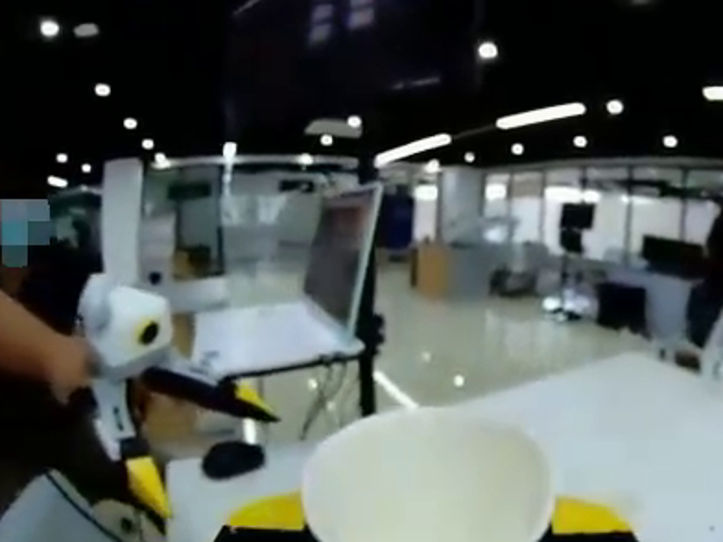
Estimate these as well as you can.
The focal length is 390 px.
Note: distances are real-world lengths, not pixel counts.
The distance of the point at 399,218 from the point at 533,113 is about 2.42 m.
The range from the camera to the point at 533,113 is 4.14 m.
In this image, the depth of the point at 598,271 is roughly 4.46 m.
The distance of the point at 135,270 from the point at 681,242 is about 8.33 m.
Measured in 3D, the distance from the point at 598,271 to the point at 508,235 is 1.38 m.
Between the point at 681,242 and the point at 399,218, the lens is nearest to the point at 681,242.
